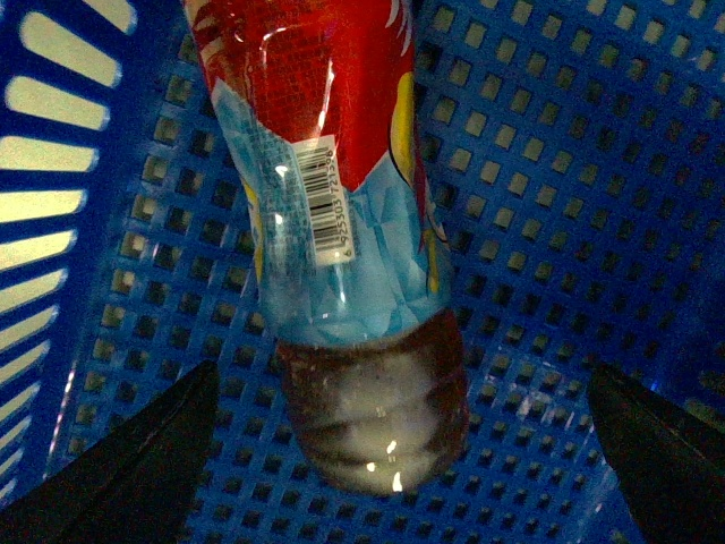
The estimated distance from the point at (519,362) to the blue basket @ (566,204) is seventy-one millimetres.
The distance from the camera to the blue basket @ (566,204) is one hundred eighty-seven millimetres.
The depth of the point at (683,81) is one hundred eighty millimetres.
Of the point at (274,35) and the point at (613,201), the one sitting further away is the point at (613,201).
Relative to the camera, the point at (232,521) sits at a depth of one hundred ninety-eight millimetres.
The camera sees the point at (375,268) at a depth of one hundred twenty millimetres.
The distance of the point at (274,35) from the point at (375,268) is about sixty-two millimetres.
